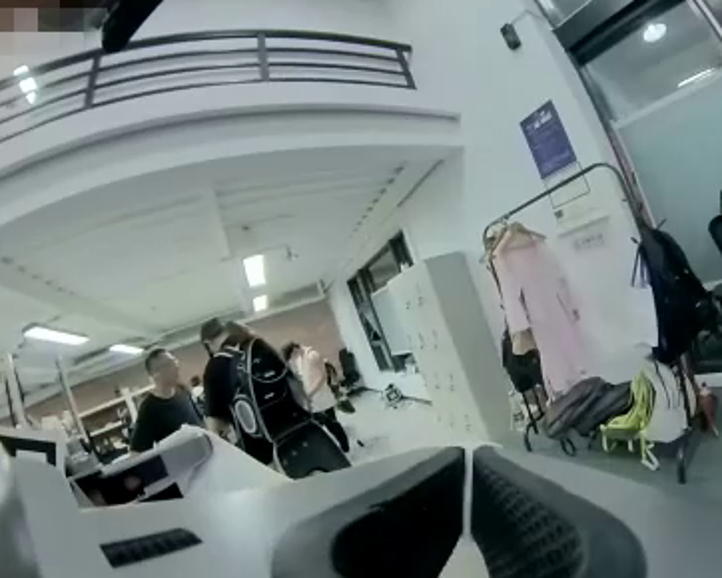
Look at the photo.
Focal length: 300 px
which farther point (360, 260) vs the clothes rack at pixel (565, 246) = point (360, 260)
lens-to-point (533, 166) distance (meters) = 1.75
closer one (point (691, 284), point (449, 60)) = point (691, 284)
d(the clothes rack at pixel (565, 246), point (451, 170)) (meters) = 1.31
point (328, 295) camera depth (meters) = 5.55
